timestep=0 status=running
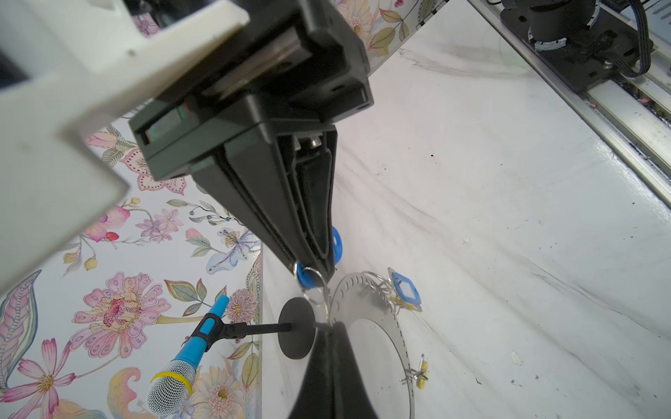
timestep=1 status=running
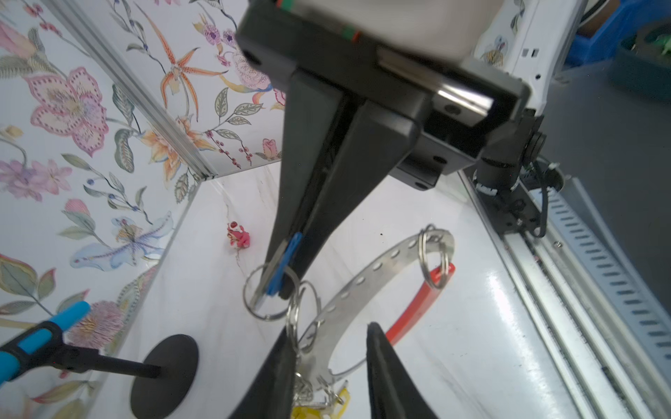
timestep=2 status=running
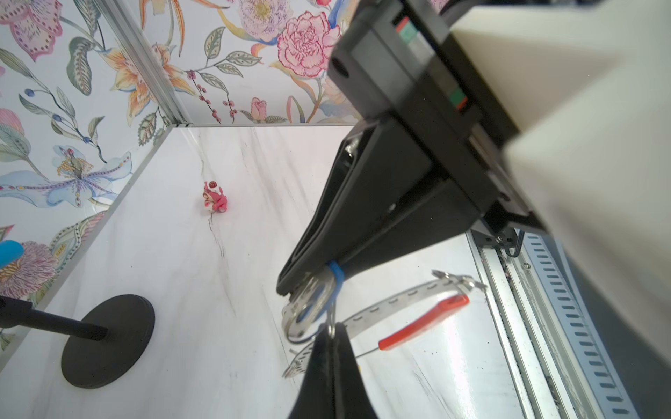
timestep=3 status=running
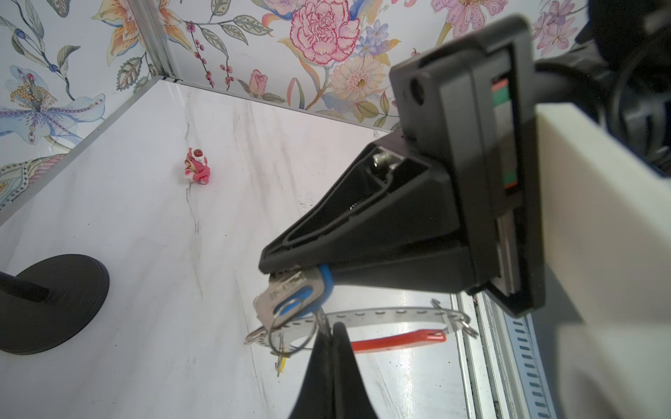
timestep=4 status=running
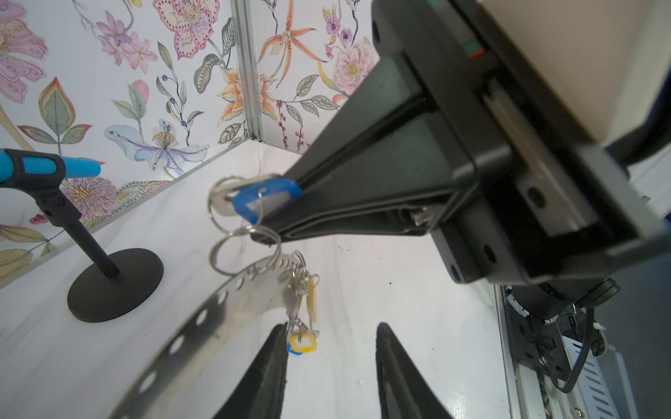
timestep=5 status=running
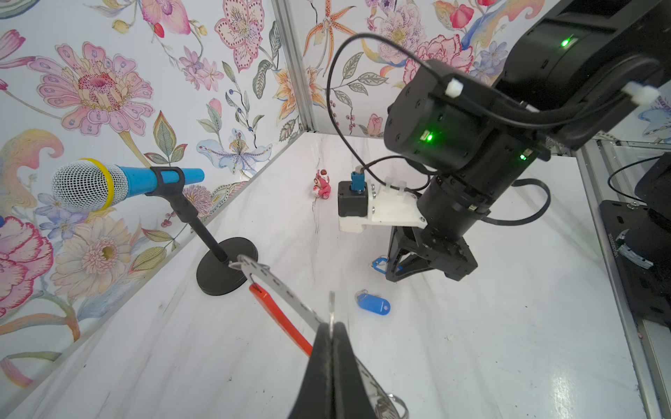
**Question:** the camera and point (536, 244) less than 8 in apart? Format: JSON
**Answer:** {"estimate": false}

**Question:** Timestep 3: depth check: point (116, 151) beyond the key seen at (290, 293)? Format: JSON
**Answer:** {"estimate": true}

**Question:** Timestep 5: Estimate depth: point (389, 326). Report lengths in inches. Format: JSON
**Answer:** {"estimate_in": 13.0}

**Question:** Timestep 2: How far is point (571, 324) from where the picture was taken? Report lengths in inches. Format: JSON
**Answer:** {"estimate_in": 13.1}

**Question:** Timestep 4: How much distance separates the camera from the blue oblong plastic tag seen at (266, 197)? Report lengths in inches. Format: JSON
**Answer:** {"estimate_in": 3.1}

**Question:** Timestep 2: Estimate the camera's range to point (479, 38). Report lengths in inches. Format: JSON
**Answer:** {"estimate_in": 2.4}

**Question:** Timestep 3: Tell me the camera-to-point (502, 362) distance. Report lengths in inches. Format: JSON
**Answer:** {"estimate_in": 13.9}

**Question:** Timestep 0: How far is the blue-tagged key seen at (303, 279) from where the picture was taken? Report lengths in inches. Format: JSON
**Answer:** {"estimate_in": 4.5}

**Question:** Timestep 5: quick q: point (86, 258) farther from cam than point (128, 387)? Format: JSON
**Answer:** {"estimate": true}

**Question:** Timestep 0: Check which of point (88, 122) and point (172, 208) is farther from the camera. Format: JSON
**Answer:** {"estimate": "point (172, 208)"}

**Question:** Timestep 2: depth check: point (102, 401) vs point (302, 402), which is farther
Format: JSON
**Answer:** {"estimate": "point (102, 401)"}

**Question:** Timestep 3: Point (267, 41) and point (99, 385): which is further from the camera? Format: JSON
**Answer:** {"estimate": "point (267, 41)"}

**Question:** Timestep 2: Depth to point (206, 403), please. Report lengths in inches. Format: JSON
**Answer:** {"estimate_in": 11.9}

